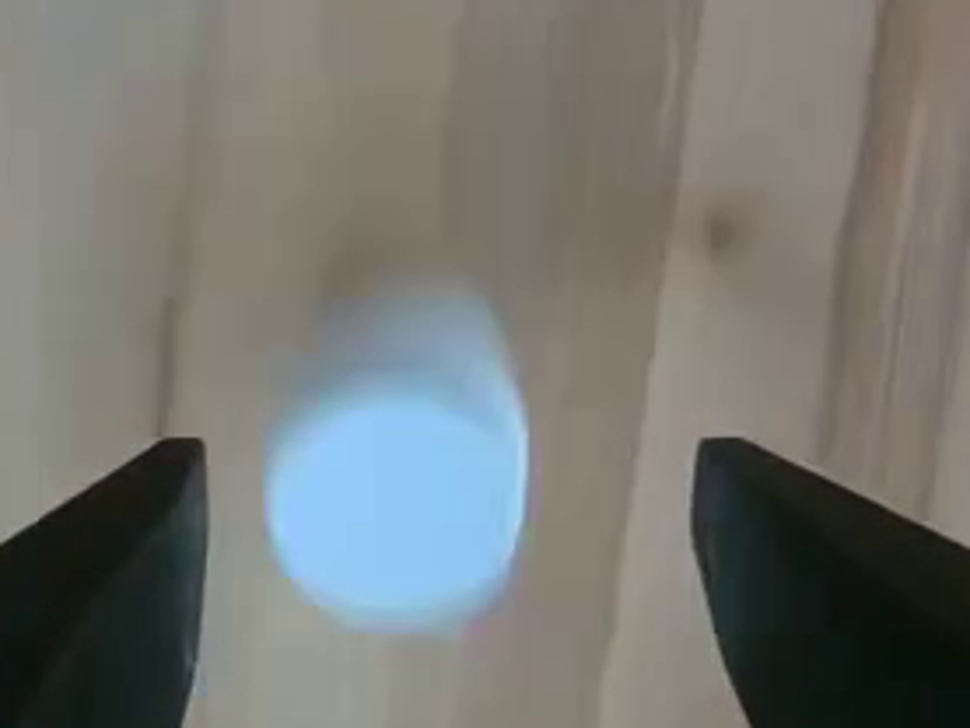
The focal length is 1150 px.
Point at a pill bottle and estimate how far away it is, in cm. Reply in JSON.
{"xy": [400, 495], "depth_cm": 17.6}
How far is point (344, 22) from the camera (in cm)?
21.3
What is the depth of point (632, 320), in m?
0.22
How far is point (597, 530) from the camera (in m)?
0.23
